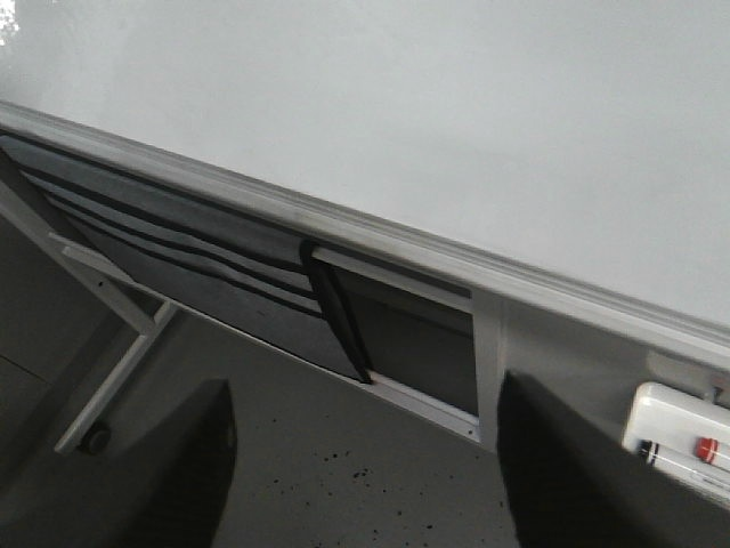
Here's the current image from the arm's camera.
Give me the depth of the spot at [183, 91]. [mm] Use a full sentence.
In camera coordinates, the spot at [183, 91] has a depth of 328 mm.
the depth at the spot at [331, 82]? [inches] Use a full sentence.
The camera is separated from the spot at [331, 82] by 11.0 in.
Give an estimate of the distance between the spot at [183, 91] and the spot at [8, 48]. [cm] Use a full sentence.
The spot at [183, 91] and the spot at [8, 48] sit about 16.2 cm from each other.
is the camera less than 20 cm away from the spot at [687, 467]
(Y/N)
N
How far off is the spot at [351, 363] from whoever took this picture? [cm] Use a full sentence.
The z-distance from the camera to the spot at [351, 363] is 61.3 cm.
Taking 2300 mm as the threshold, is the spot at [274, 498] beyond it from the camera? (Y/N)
N
